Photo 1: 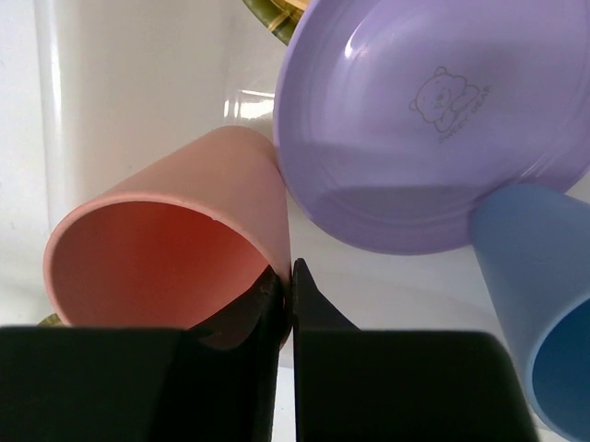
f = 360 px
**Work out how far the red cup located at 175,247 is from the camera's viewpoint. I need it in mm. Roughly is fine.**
189mm or so.

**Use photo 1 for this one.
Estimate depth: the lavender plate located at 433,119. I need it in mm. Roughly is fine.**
Roughly 210mm from the viewpoint.

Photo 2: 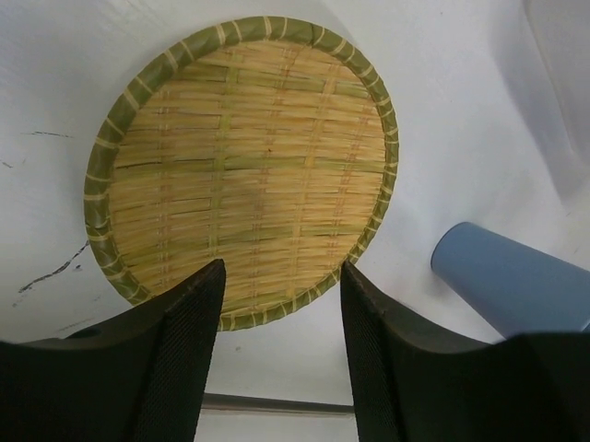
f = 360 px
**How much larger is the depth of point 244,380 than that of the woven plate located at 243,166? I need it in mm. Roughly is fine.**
Point 244,380 sits 102mm further back.

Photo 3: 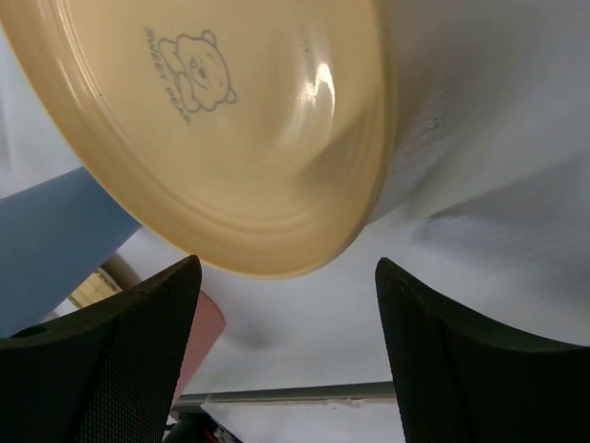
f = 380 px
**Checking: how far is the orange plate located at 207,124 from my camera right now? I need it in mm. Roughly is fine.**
About 183mm.

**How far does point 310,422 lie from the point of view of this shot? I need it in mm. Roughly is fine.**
Estimated at 330mm.

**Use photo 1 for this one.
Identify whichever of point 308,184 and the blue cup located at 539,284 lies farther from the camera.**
Probably point 308,184.

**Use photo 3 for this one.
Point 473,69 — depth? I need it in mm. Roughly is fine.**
Estimated at 110mm.

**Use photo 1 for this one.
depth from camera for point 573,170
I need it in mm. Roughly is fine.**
219mm from the camera.

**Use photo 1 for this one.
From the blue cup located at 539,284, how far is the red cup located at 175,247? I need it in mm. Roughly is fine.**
Looks like 167mm.

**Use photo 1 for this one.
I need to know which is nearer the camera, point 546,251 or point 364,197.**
Point 546,251 is in front.

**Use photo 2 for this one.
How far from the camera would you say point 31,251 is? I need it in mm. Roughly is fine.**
Roughly 168mm.

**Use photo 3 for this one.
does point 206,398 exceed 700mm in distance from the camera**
no

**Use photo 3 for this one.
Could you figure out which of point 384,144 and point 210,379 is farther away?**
Probably point 210,379.

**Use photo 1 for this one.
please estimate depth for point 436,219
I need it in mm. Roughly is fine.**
Somewhere near 251mm.

